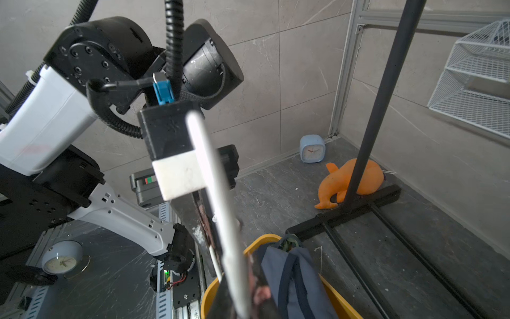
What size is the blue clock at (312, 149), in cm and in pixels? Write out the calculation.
Physical size: about 10.3 cm
Opposite edges: (311, 135), (313, 162)
Size in pixels = sqrt((313 - 311)^2 + (162 - 135)^2) = 27 px
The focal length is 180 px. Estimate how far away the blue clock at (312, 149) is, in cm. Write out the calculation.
Distance = focal length * physical size / size in pixels = 180 * 10.3 / 27 = 68.7 cm
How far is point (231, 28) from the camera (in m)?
0.50
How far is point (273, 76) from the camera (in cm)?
62.6
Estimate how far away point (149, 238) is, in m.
0.38
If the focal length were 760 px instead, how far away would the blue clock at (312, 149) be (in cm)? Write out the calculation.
Distance = focal length * physical size / size in pixels = 760 * 10.3 / 27 = 289.9 cm
